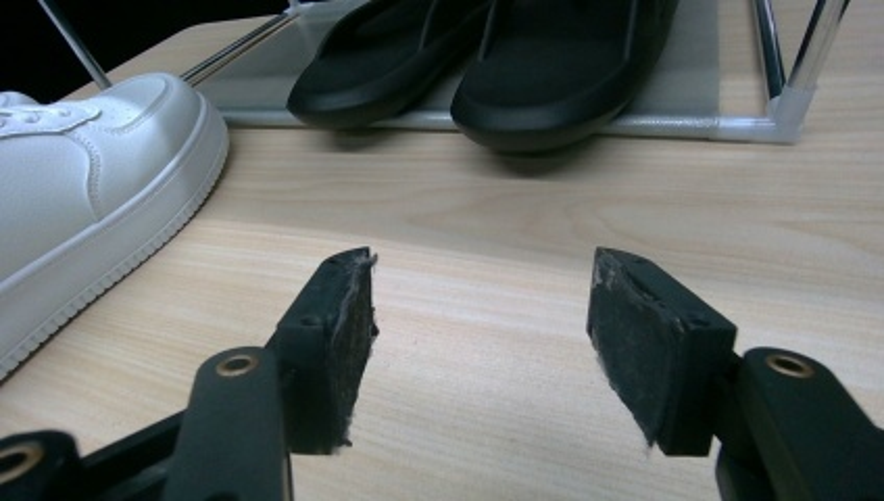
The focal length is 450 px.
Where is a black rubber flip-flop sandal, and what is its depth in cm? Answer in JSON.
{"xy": [557, 74], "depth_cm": 22.2}
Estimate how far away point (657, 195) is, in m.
0.203
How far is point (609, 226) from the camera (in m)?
0.195
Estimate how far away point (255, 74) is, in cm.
40.9
